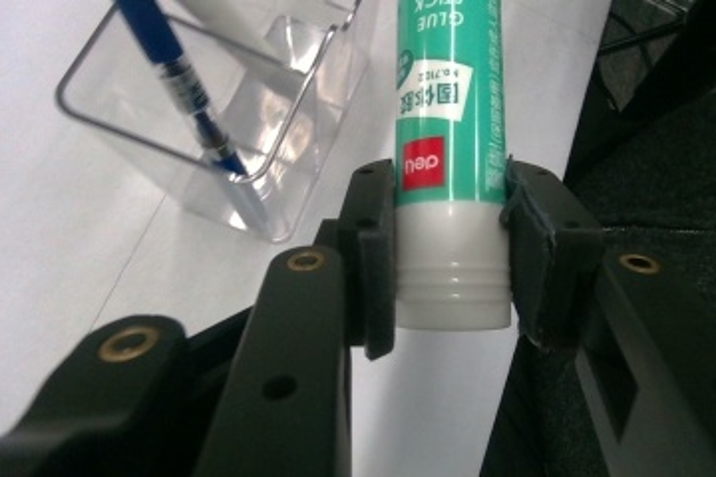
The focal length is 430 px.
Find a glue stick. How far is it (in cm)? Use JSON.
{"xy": [448, 150], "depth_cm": 9.5}
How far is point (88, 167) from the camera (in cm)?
21.3
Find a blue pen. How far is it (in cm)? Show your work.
Location: (185, 84)
Edges: (169, 94), (198, 78)
Size in the image = sqrt((198 - 169)^2 + (94 - 78)^2) = 33 px
Actual size: about 1.1 cm
Distance = focal length * actual size / size in the image = 430 * 1.1 / 33 = 14.3 cm
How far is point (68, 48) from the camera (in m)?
0.223
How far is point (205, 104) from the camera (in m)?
0.158
